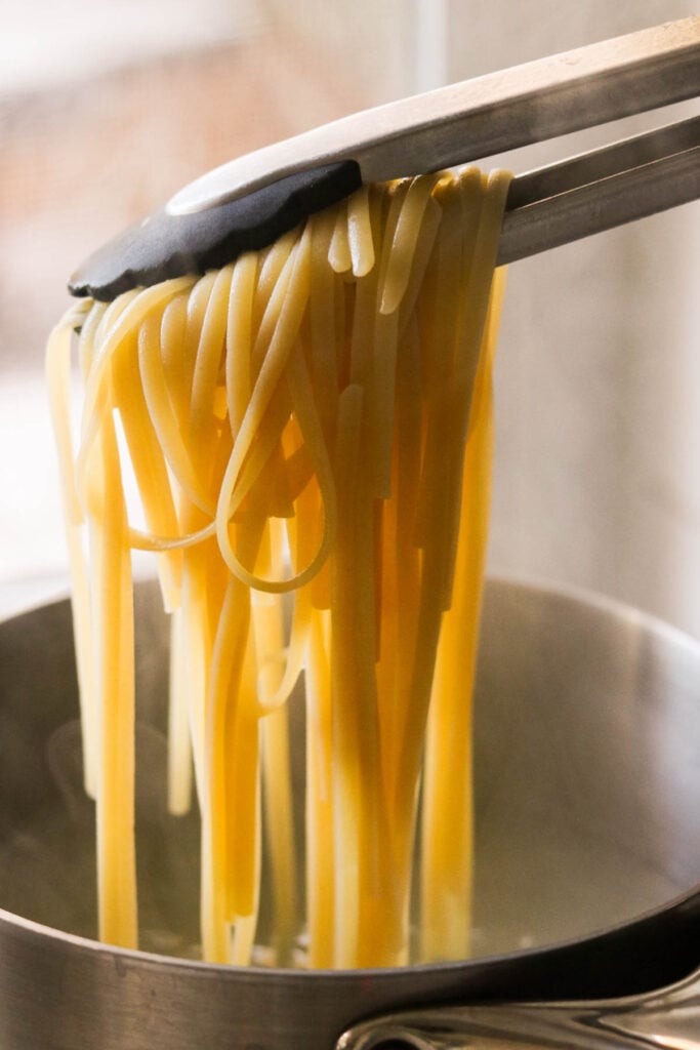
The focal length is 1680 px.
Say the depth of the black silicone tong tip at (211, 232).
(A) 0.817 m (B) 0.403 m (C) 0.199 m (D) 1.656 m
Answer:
B
